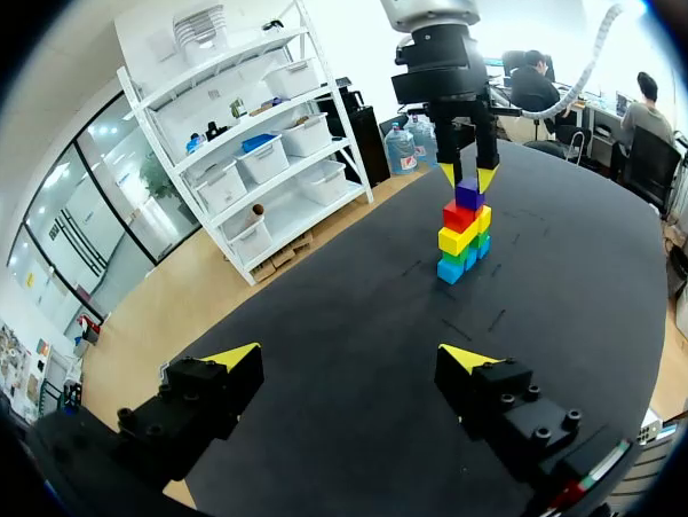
Q: How much distance separates the camera from the surface at x=290, y=319? Report lengths in inches. Just the number.
A: 15.3
Q: What is the depth separation between the surface at x=404, y=454 and the surface at x=327, y=181, the farther of the two? Report lengths in inches. Just the number.
A: 56.7
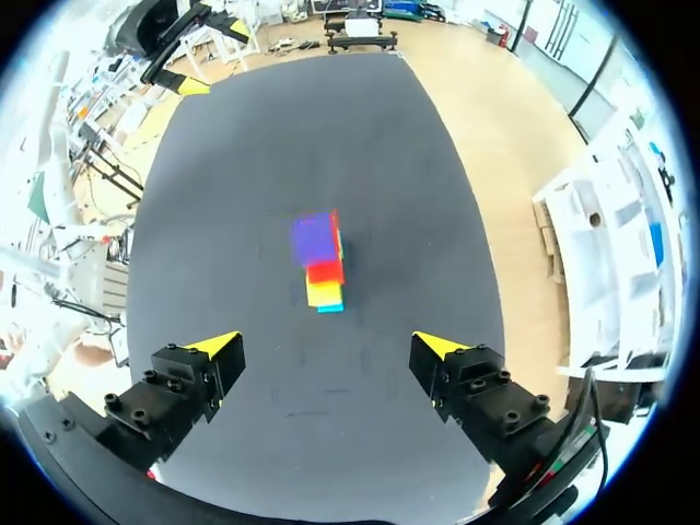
Q: How much distance separates the camera from the surface at x=259, y=385? Report lengths in inches. Just the number.
A: 11.1
Q: What is the depth separation between the surface at x=300, y=289 and the surface at x=527, y=256, the farther of the two? Report lengths in inches. Just the number.
A: 26.3
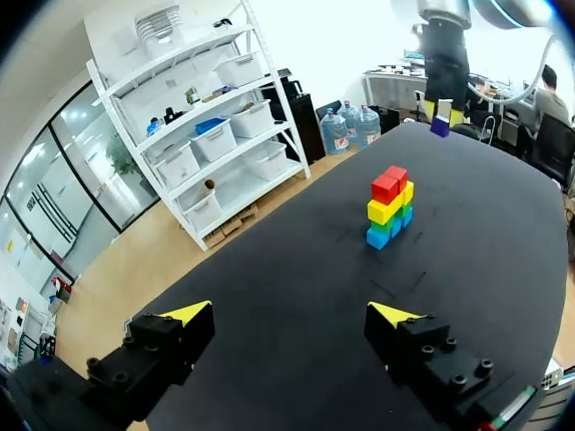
Q: How much distance separates the camera from the surface at x=175, y=331? Report lengths in inches. Just the number.
A: 2.6
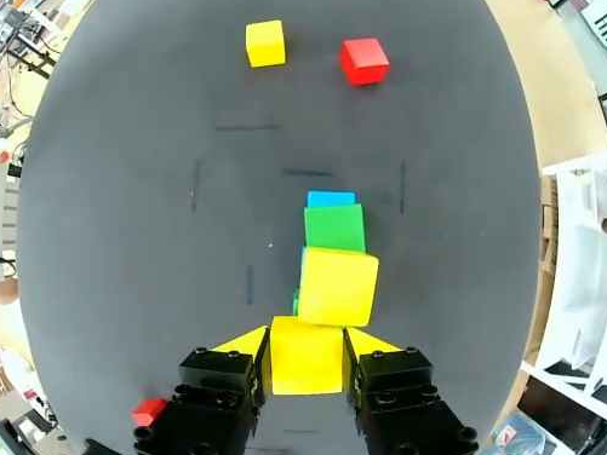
Q: How much distance separates the camera from the surface at x=464, y=225? Report lengths in inches. Just the number.
A: 7.5
